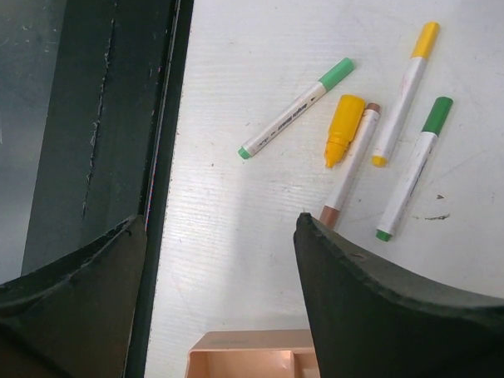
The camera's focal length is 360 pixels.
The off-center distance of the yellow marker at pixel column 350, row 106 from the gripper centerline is 104 millimeters right.
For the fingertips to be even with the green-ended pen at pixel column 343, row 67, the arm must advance 184 millimeters.
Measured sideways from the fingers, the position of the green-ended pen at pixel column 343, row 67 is 103 millimeters right.
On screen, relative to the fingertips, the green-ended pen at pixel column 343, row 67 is higher.
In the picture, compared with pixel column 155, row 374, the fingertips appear higher.
